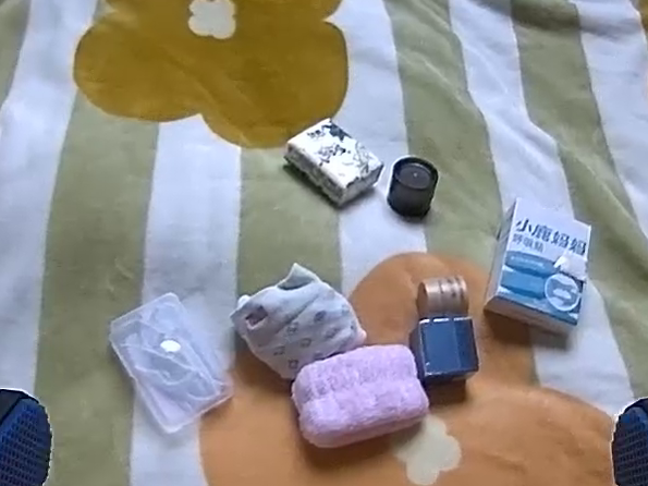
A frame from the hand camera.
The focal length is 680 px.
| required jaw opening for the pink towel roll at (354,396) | 3.1 inches |
